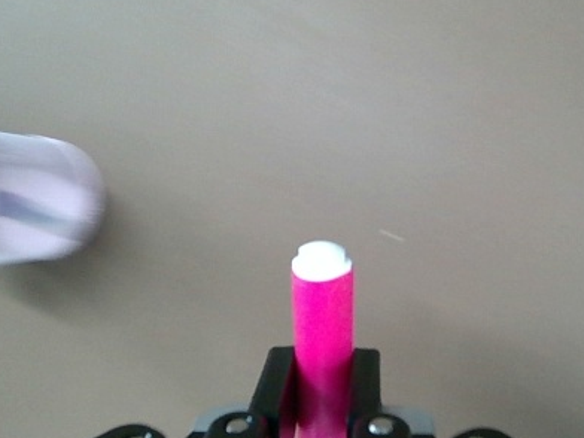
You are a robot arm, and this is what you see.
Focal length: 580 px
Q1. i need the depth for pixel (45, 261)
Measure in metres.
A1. 0.411 metres

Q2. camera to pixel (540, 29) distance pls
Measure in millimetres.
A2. 316 millimetres

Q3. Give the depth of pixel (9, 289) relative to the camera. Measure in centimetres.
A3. 41.8 centimetres

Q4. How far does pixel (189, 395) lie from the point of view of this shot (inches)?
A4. 15.1 inches

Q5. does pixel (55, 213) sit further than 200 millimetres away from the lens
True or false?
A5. true

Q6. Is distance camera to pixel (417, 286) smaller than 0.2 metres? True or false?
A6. false

